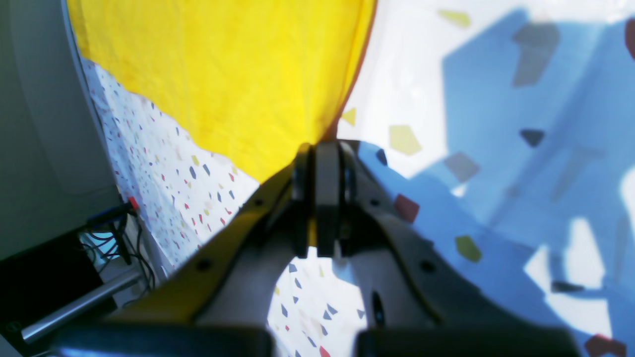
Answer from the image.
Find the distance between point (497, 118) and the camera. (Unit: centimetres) 7.7 cm from the camera.
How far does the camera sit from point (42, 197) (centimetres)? 59.9 cm.
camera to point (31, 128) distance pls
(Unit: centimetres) Somewhere near 53.3 cm.
